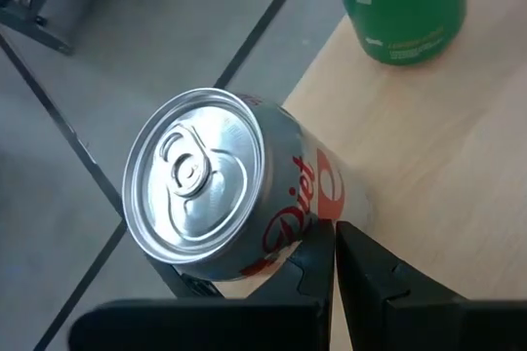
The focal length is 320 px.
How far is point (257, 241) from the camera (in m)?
0.095
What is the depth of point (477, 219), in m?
0.168
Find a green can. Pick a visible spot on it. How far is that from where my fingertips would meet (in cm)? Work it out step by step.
Where the fingertips would meet: at (334, 233), depth ≈ 11.0 cm
Green can: at (405, 28), depth ≈ 16.0 cm
Forward = object depth − fingertip depth = 16.0 − 11.0 = 5.0 cm
Right of the fingertips ≈ 4.1 cm
Down from the fingertips ≈ -9.5 cm
Straight-line distance = √(forward² + right² + down²) = √(5.0² + 4.1² + (-9.5)²) = 11.5 cm
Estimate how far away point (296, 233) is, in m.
0.101
